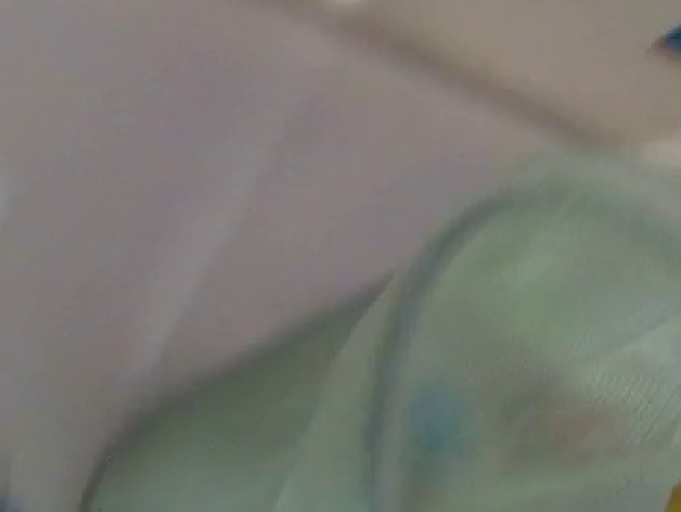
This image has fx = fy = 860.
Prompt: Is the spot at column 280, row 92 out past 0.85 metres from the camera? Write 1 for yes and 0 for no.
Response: 0

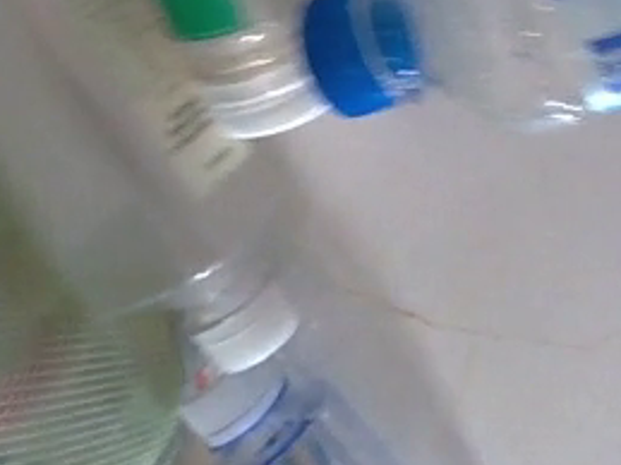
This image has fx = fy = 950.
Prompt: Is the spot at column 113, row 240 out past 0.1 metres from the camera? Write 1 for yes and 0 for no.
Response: 1

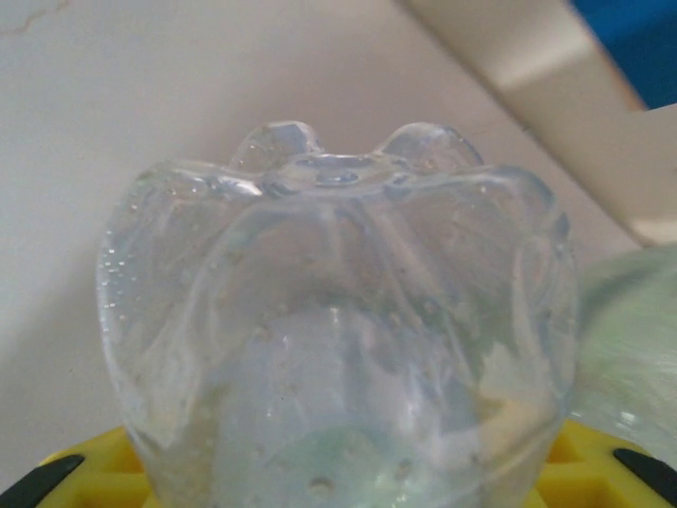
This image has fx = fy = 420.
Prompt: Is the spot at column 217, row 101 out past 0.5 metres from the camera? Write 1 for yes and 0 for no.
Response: 0

